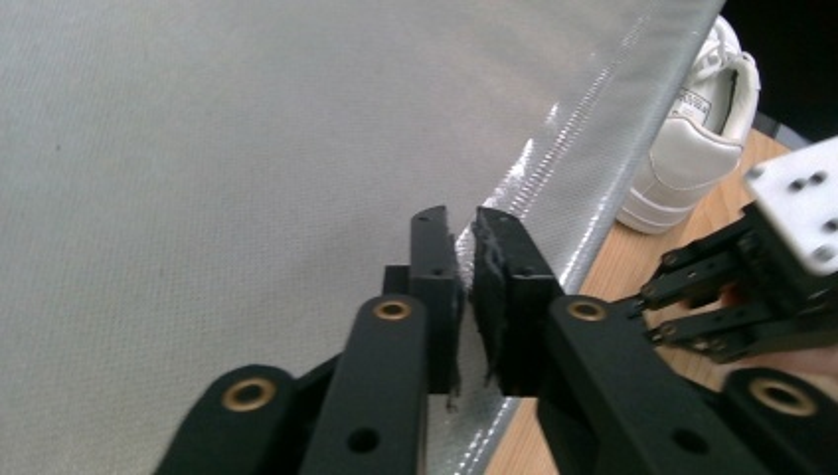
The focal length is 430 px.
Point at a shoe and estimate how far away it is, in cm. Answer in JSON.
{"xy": [700, 143], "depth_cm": 28.6}
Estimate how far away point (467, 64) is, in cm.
15.0
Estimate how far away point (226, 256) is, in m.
0.112
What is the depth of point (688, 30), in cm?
16.8
